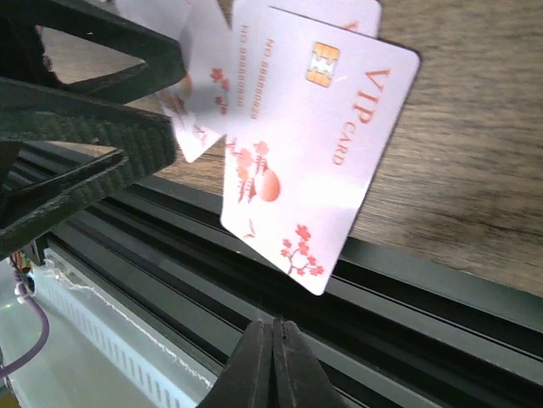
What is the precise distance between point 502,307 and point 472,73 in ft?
0.213

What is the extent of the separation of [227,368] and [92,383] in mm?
350

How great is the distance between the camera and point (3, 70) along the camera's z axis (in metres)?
0.139

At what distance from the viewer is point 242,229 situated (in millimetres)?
151

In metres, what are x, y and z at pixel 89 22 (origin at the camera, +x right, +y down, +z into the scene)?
(-0.064, -0.064, 0.128)

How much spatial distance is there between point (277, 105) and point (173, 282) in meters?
0.122

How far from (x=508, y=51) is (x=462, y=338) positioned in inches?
3.41

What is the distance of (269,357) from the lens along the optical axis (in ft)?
0.255

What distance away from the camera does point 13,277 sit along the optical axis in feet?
1.410

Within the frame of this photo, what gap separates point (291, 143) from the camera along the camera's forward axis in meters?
0.126

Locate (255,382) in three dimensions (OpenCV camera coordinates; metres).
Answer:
(-0.003, 0.032, 0.065)

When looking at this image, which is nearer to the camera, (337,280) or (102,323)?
(337,280)

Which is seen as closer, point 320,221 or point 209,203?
point 320,221

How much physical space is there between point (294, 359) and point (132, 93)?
0.125 m

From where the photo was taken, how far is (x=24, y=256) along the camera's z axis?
0.364 m

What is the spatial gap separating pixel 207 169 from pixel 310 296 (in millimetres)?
71

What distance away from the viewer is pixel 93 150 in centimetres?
23.9

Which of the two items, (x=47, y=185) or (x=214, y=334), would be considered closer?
(x=47, y=185)

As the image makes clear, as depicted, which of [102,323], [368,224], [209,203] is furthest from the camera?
[102,323]

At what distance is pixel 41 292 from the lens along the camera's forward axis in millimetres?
376

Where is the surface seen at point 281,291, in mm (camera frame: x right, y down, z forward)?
(4, 39, 166)

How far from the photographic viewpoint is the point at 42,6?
4.87 inches

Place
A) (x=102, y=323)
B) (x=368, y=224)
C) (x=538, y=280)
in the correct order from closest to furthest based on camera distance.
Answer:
(x=538, y=280) < (x=368, y=224) < (x=102, y=323)
